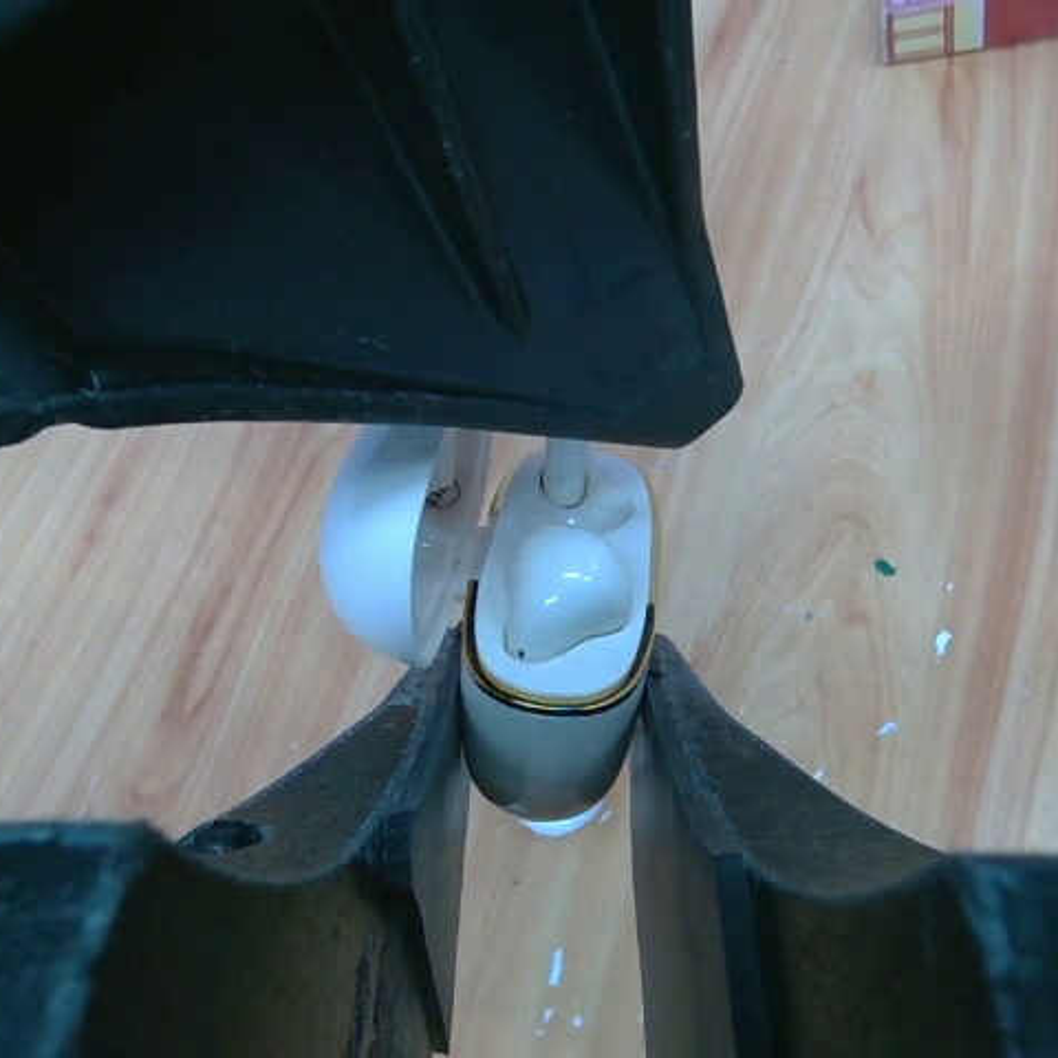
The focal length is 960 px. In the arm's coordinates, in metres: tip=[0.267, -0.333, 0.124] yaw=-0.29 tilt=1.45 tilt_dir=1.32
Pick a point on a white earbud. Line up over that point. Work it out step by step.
White earbud: pixel (565, 571)
Going straight down, the gripper lands at: (557, 649)
Offset right in the picture ≈ 0.017 m
Offset up in the picture ≈ -0.012 m (as if seen from straight overhead; perspective puts the point's pixel above the landing spot)
Picture right, in the arm's axes = (cos(yaw), sin(yaw)) = (cos(-0.29), sin(-0.29)) = (0.958, -0.286)
Picture up, in the arm's axes = (-sin(yaw), cos(yaw)) = (0.286, 0.958)
Move = offset right * picture right + offset up * picture up = 0.017 * (0.958, -0.286) + (-0.012) * (0.286, 0.958) = (0.013, -0.016) m
Target = tip + move = (0.267, -0.333) + (0.013, -0.016) = (0.280, -0.349) m
Length of the move = sqrt(0.013^2 + (-0.016)^2) = 0.021 m
Lined up before the move (within 0.02 m)? 0.021 >= 0.02, so no
